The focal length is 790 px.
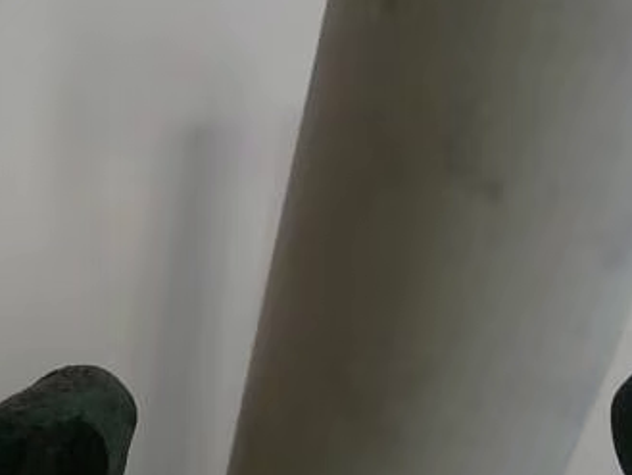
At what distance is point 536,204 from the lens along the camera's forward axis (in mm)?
63

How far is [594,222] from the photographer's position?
0.213 ft

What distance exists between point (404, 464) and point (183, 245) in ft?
1.625

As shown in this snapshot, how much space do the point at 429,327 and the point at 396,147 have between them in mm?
16

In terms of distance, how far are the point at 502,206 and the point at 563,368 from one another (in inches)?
0.70

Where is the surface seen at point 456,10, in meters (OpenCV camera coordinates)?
(0.011, -0.017, 0.062)

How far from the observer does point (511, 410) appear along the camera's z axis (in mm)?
71

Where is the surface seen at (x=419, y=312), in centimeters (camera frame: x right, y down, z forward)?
(0.9, 0.6, 6.7)

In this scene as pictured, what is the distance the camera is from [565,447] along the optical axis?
79mm

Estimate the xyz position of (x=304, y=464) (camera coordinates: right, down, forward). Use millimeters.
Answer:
(-1, 22, 76)

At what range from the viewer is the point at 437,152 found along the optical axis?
0.064 m

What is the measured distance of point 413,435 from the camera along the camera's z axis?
0.232ft

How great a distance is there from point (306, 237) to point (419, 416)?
20 millimetres

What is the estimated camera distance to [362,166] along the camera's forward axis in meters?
0.068

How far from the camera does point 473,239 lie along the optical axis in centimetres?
6.4

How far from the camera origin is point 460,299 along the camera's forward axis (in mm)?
66
